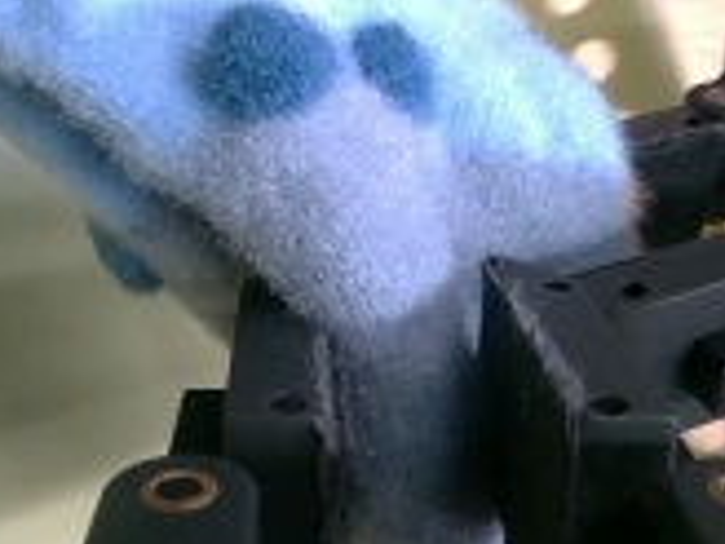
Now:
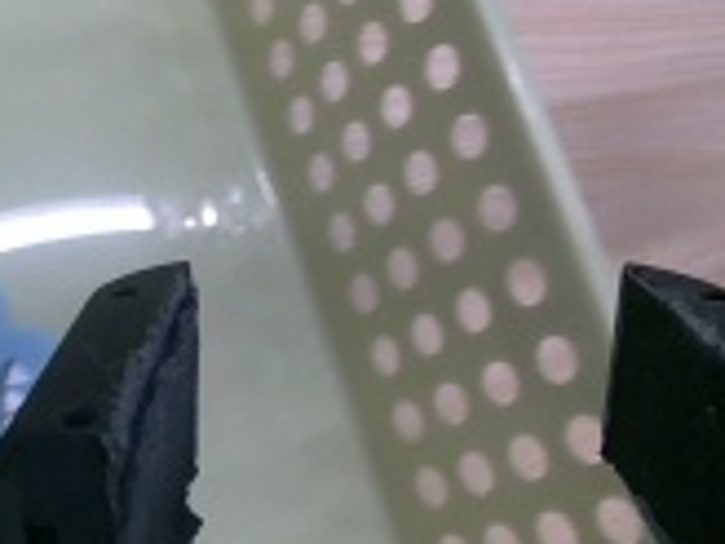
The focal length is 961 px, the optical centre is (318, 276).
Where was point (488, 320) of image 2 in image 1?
hidden
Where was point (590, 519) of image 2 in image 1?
hidden
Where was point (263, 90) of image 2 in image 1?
out of view
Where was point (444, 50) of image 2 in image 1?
out of view
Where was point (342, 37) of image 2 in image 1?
out of view
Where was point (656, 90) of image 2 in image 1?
out of view
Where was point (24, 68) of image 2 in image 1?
out of view
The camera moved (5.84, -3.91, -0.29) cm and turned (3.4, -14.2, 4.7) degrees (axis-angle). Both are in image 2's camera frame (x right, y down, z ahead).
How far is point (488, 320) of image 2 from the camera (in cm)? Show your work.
Same point in image 1: hidden, so can't triangulate
Depth by eye ≈ 18.5 cm
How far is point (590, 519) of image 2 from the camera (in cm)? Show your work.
Same point in image 1: hidden, so can't triangulate
Depth by eye ≈ 17.2 cm
